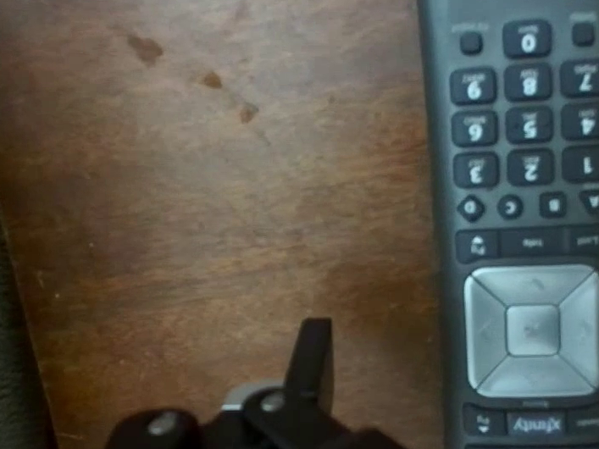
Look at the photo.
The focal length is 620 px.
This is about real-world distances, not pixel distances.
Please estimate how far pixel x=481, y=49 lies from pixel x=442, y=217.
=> 4 centimetres
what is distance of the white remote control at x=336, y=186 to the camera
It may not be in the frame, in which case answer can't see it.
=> can't see it
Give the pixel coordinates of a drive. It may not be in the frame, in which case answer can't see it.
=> can't see it
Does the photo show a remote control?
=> yes
